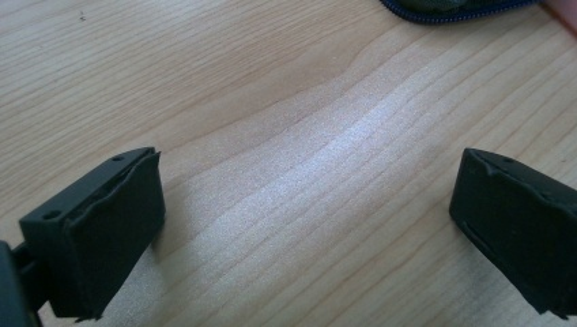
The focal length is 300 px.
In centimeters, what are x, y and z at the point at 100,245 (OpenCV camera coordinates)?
(-3.9, 1.7, 6.1)

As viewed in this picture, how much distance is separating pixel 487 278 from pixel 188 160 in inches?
4.10

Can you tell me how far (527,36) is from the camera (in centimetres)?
12.8

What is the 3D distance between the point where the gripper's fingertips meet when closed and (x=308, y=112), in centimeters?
2.1

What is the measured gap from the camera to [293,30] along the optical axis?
0.127 meters

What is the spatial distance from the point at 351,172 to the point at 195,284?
62mm

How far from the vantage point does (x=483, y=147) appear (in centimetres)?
10.7

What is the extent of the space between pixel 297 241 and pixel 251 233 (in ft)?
0.049

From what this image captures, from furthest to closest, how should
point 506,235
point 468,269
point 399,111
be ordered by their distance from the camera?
1. point 399,111
2. point 468,269
3. point 506,235

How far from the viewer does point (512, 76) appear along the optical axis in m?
0.119

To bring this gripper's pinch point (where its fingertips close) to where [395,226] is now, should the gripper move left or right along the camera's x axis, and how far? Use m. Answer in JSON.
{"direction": "right", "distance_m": 0.025}

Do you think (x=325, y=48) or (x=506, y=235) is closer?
(x=506, y=235)

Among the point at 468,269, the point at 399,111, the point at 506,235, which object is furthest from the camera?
the point at 399,111

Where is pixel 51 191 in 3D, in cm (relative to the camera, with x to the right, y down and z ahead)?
(-8.0, 0.9, 9.9)

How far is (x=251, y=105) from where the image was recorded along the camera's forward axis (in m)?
0.112

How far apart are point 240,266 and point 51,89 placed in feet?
0.331

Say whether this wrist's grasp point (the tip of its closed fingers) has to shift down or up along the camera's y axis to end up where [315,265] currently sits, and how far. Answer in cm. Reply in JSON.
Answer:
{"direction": "down", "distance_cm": 2.9}

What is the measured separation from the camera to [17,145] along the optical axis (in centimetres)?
10.5

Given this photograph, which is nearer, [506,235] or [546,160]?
[506,235]

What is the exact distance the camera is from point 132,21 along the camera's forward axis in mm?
128

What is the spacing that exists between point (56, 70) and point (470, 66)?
0.168 metres

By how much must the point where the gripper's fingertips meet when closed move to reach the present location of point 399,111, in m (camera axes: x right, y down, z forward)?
(0.032, -0.022, 0.001)

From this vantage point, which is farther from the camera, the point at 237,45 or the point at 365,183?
the point at 237,45

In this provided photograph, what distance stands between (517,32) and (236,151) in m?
0.133

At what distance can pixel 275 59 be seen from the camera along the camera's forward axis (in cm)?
12.1

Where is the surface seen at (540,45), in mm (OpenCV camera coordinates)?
(108, -51, 126)

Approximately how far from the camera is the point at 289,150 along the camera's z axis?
0.105 meters
